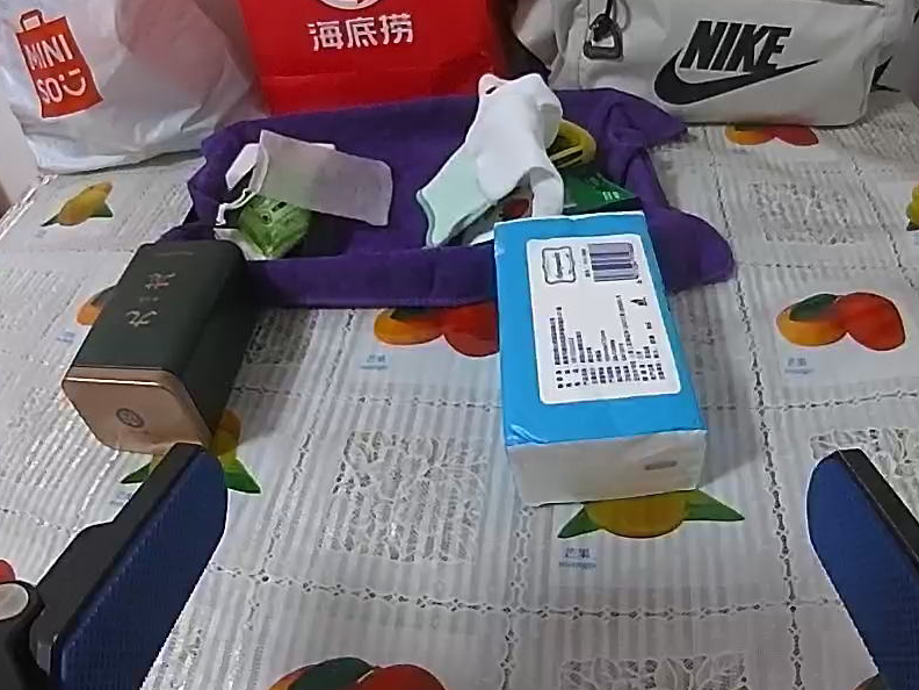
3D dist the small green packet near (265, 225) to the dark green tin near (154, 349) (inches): 5.8
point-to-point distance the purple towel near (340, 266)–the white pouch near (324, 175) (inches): 4.5
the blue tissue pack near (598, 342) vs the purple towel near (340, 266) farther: purple towel
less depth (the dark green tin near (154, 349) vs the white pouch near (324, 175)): dark green tin
